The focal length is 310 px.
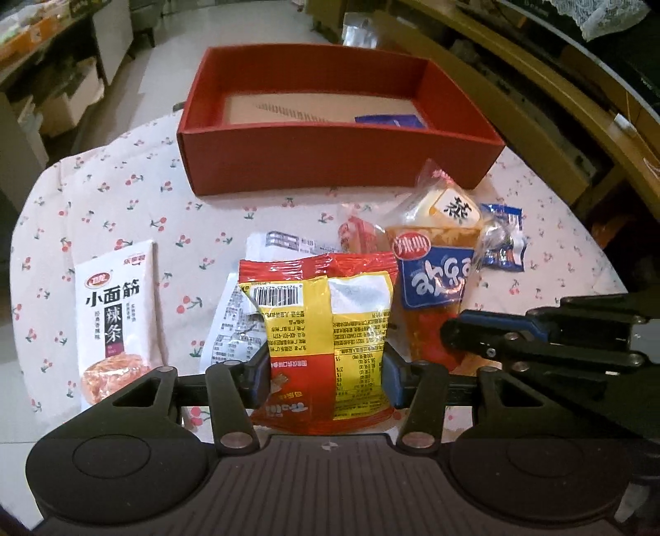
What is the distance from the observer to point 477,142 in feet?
0.76

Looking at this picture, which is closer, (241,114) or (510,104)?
(241,114)

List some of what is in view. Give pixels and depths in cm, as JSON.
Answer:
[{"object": "red box", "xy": [330, 165], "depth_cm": 24.1}, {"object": "white noodle-snack packet", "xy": [116, 313], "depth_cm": 17.0}]

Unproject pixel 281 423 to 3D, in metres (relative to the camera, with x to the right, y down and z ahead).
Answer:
(-0.022, 0.069, 0.132)

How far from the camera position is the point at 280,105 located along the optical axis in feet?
1.04

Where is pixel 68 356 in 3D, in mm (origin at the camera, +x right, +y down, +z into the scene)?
(-190, 57, 160)

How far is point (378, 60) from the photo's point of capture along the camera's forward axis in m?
0.31

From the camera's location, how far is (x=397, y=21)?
539 millimetres

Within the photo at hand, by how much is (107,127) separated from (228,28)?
3.218 ft

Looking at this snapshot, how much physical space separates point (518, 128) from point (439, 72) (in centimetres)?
17.5

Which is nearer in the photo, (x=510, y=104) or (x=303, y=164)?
(x=303, y=164)

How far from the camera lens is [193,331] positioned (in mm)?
189

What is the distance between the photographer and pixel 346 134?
0.21 metres

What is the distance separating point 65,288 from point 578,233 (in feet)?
1.84

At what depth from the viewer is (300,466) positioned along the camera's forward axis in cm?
5.2

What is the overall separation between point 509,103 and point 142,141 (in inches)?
20.27

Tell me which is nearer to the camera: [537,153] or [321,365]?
[321,365]

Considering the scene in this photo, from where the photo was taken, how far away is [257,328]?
0.19 metres
